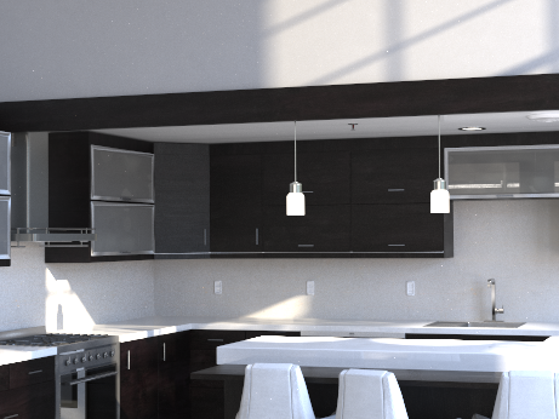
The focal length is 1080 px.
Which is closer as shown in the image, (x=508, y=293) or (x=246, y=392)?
(x=246, y=392)

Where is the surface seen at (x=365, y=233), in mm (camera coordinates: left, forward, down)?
(-651, 8089, 178)

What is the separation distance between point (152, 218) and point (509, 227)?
8.96ft

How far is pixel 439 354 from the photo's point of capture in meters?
5.25

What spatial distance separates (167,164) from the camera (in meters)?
8.44

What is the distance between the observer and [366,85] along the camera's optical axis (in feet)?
19.7

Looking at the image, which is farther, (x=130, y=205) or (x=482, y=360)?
(x=130, y=205)

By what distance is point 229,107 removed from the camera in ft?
20.7

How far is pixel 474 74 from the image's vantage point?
5.80m

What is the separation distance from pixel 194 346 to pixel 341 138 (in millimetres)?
1934

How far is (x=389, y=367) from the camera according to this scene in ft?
17.5

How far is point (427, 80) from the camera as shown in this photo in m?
5.87

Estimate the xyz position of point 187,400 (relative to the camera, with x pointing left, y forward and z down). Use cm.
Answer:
(69, 817, 144)

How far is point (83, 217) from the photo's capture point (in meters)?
7.54

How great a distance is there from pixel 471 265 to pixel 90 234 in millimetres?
2858

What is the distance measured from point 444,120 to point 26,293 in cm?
305

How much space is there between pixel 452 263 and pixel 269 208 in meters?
1.48

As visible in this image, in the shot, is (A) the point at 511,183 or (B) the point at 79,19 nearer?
(B) the point at 79,19

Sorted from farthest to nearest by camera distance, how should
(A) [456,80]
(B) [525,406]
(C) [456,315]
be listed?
(C) [456,315] → (A) [456,80] → (B) [525,406]

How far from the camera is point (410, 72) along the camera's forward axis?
5.93 meters

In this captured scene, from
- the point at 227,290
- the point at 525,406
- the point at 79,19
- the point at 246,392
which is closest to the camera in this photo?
the point at 525,406

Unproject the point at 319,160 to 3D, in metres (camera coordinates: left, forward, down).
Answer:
(-0.31, 8.24, -0.38)

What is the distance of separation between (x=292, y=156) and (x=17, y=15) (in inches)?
94.2
